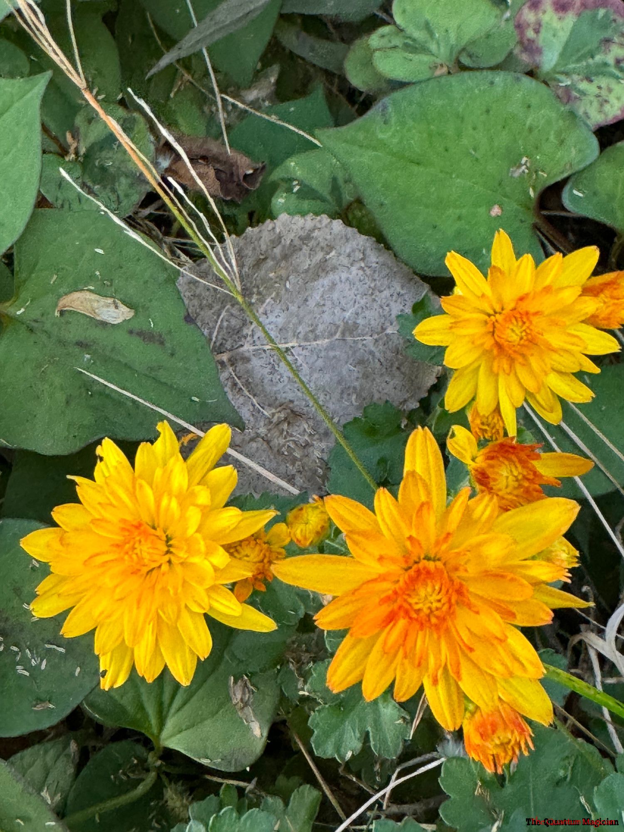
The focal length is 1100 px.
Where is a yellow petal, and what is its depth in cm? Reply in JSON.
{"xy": [323, 572], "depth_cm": 17.9}
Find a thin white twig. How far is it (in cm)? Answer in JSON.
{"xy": [194, 430], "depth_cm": 22.3}
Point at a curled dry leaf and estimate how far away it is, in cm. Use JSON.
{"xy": [212, 167], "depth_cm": 25.6}
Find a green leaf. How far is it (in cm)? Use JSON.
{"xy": [461, 164], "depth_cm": 23.5}
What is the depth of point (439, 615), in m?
0.18
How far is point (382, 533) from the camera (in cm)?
17.8
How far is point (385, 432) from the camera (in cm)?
23.3
